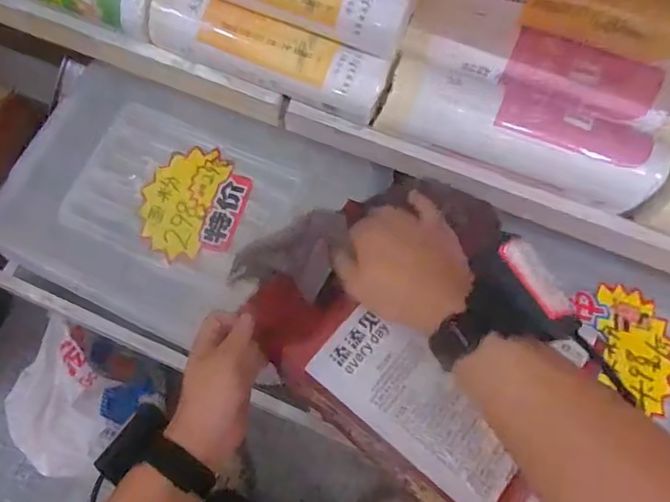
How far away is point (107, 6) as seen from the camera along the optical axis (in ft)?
1.587

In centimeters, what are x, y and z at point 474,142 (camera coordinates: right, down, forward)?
(12.1, -9.8, 49.4)

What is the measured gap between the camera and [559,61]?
19.74 inches

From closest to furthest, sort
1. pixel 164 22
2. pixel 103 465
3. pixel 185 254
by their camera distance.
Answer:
pixel 103 465
pixel 164 22
pixel 185 254

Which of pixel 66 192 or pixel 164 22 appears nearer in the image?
pixel 164 22

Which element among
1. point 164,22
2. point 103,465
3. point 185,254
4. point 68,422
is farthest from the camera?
point 68,422

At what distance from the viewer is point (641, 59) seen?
0.487 m

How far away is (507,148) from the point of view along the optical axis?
49.4 centimetres

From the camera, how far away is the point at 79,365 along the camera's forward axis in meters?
0.872

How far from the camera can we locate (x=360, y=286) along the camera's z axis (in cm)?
44.5

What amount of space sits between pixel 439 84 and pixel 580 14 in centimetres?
12.3

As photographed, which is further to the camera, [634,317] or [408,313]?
[634,317]

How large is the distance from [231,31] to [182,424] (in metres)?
0.354

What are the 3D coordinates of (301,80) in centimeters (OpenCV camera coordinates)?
(-3.5, -16.1, 48.7)

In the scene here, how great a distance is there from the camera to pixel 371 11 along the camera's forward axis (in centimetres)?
43.8

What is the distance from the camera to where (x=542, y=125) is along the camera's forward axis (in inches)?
18.99

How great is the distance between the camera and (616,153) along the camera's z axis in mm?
486

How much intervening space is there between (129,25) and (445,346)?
42.5 cm

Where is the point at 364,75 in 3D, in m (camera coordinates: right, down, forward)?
(0.023, -0.157, 0.471)

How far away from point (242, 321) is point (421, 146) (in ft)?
0.777

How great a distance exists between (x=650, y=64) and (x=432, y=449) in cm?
37.0

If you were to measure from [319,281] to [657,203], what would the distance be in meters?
0.298

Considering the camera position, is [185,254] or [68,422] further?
[68,422]
